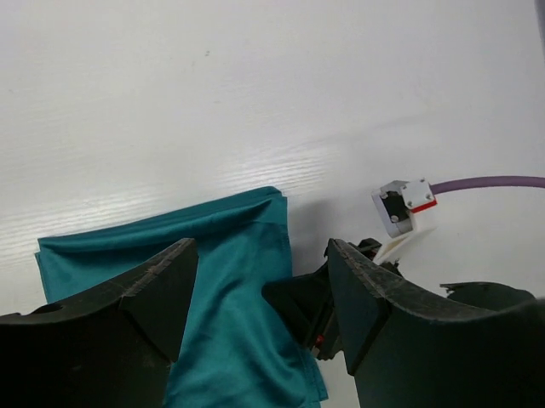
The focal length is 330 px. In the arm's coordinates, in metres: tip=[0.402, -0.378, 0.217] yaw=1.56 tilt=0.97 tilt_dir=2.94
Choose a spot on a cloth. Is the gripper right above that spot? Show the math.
Cloth: at (241, 360)
Where the gripper would land: (220, 234)
Error right in the picture: about 0.020 m
Error up in the picture: about -0.131 m
Picture right, in the arm's axes = (cos(yaw), sin(yaw)) = (cos(1.56), sin(1.56)) = (0.011, 1.000)
Picture up, in the arm's axes = (-sin(yaw), cos(yaw)) = (-1.000, 0.011)
Move = error right * picture right + error up * picture up = 0.020 * (0.011, 1.000) + (-0.131) * (-1.000, 0.011) = (0.131, 0.019) m
New position = tip + move = (0.402, -0.378) + (0.131, 0.019) = (0.533, -0.359) m
Length of the move = sqrt(0.131^2 + 0.019^2) = 0.132 m
Lined up (within 0.02 m)? 0.132 >= 0.02, so no
